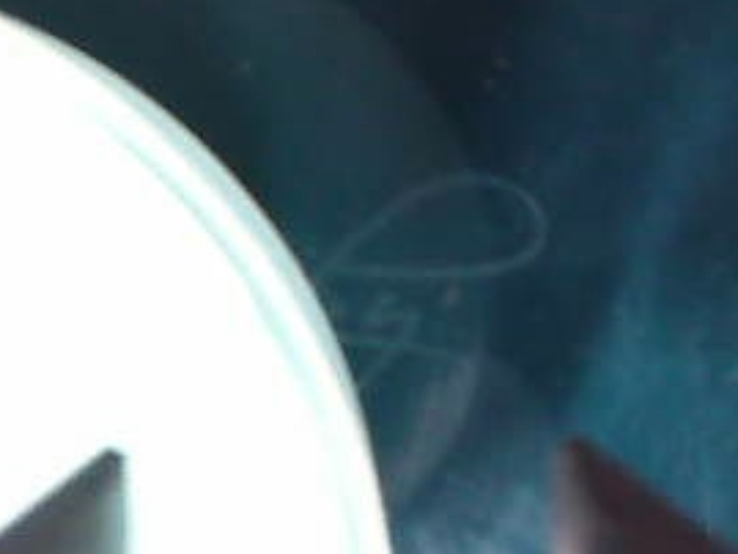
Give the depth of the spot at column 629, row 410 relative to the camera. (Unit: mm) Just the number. 152
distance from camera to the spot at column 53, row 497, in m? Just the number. 0.11
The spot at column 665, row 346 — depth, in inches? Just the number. 6
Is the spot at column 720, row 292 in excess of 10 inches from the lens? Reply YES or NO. NO
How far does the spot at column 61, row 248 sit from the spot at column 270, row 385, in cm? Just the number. 3
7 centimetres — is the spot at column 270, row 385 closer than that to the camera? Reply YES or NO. NO
